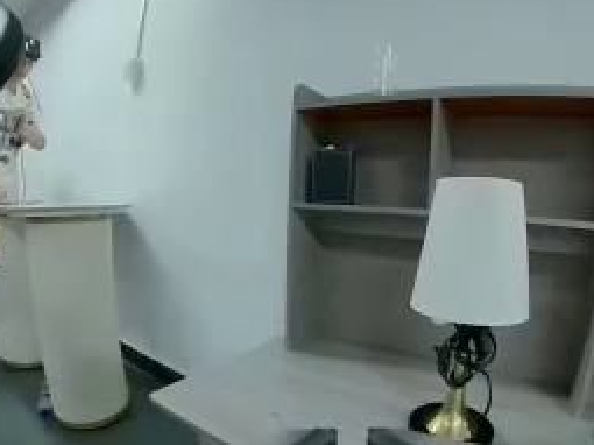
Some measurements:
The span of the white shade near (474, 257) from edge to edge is 11.9 centimetres.
